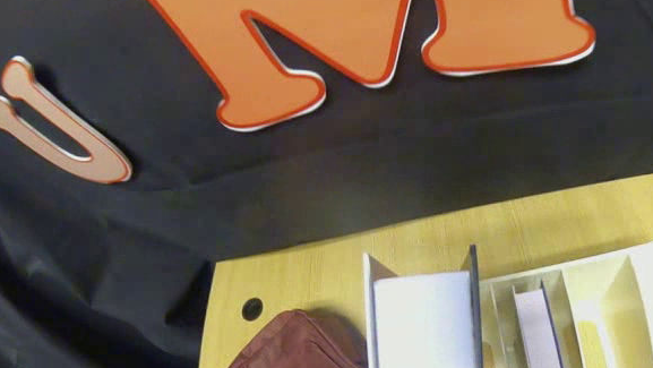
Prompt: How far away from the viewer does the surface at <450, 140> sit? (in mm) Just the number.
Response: 390

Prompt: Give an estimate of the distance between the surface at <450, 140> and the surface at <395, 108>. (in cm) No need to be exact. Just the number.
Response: 9

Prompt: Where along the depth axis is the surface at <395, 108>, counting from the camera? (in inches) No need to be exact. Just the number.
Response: 14

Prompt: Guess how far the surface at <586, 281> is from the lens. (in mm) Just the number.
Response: 330

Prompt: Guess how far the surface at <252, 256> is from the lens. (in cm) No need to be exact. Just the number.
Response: 76

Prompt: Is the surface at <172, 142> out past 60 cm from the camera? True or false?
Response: False

